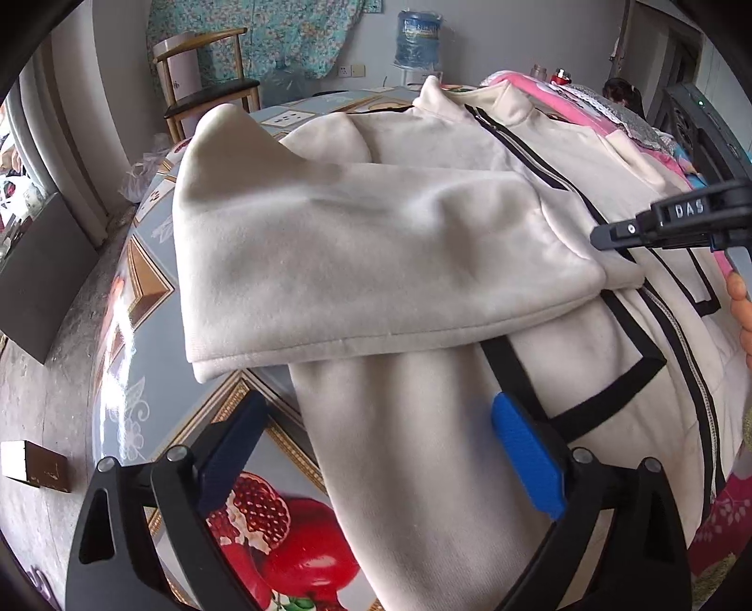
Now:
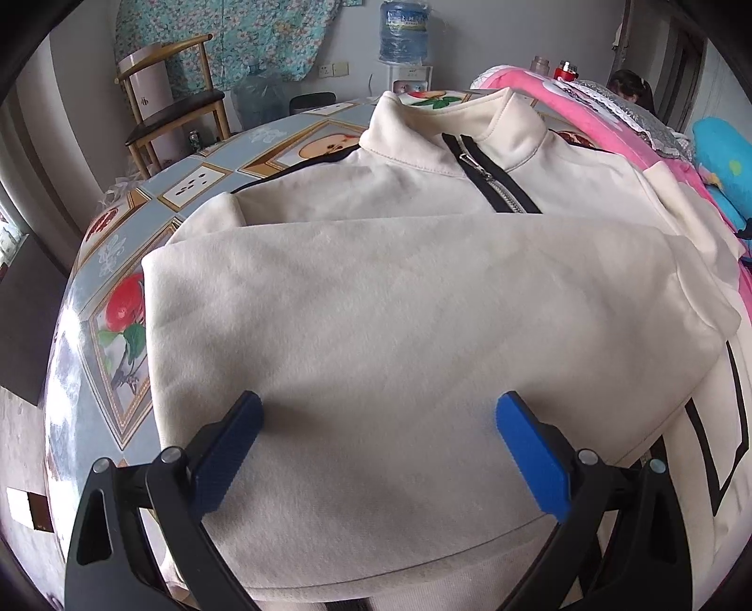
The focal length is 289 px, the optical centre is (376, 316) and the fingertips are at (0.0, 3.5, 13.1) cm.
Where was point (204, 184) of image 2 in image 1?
[299, 118]
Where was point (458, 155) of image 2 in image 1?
[475, 116]
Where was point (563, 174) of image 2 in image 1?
[543, 133]
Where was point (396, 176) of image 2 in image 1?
[439, 121]
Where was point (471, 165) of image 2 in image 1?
[483, 121]
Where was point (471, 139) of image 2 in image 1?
[482, 110]
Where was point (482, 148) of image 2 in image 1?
[489, 115]
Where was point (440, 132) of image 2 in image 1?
[463, 103]
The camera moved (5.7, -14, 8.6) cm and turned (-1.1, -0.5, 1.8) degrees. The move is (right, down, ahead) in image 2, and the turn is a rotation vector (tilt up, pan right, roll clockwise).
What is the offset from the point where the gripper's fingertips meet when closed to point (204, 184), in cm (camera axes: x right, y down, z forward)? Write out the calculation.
In image 1: (299, 118)
Lens distortion: too large to triangulate
Depth: about 23.0 cm
Right of the camera: about -17.2 cm
Down from the camera: about -13.2 cm
From the fingertips = (right, down, depth) - fingertips = (-17.2, -13.2, 23.0) - (0.0, 3.5, 13.1) = (-17.2, -16.7, 9.9) cm
Between the fingers? no
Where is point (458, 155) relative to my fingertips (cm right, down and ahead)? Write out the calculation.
In image 1: (475, 116)
Lens distortion: too large to triangulate
Depth: about 20.1 cm
Right of the camera: about 6.6 cm
Down from the camera: about -13.0 cm
From the fingertips = (right, down, depth) - fingertips = (6.6, -13.0, 20.1) - (0.0, 3.5, 13.1) = (6.6, -16.5, 7.0) cm
Between the fingers? no
